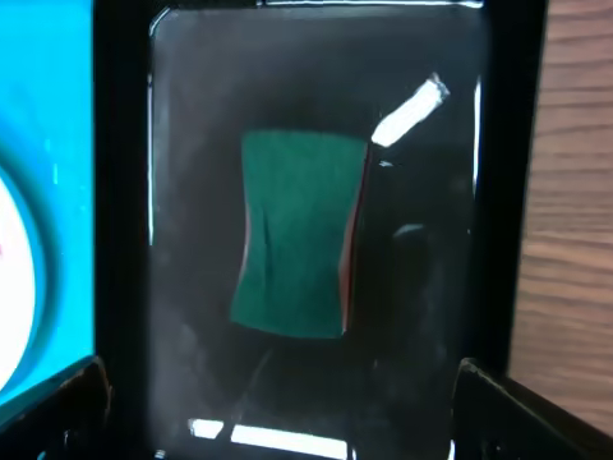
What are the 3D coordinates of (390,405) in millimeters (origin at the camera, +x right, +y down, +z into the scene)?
(43, 92, 220)

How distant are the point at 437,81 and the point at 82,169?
7.69 inches

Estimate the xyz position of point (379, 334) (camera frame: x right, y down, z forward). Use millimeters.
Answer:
(37, 54, 216)

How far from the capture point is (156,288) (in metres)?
0.229

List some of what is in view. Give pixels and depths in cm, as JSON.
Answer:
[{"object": "green sponge", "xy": [296, 237], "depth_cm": 18.9}]

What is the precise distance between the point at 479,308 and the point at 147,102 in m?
0.199

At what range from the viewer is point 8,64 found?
22.7 centimetres

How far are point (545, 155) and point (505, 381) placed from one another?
0.153 metres

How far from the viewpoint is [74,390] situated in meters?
0.078

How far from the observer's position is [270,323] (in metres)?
0.193

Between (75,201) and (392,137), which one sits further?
(75,201)

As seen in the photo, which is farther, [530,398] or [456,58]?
[456,58]

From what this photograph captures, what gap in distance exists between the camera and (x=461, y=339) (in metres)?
0.211

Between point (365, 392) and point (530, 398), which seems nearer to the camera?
point (530, 398)

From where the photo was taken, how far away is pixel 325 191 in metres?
0.185

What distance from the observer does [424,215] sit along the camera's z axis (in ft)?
0.680

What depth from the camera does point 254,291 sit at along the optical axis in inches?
7.63
